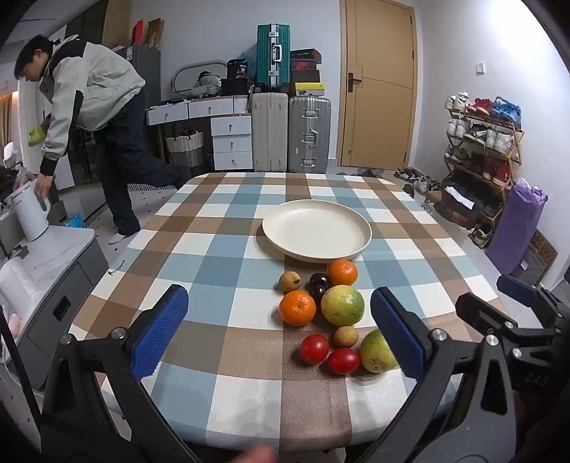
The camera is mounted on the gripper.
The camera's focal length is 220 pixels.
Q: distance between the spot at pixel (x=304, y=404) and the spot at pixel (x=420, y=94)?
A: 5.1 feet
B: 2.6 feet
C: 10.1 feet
C: 10.1 feet
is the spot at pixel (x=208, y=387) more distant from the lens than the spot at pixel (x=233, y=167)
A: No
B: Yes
A: No
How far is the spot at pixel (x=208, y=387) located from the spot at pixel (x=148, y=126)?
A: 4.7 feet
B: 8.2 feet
B: 8.2 feet
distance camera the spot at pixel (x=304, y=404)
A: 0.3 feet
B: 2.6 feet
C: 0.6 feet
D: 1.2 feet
C: 0.6 feet
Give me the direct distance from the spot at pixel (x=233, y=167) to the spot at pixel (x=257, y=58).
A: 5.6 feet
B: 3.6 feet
B: 3.6 feet
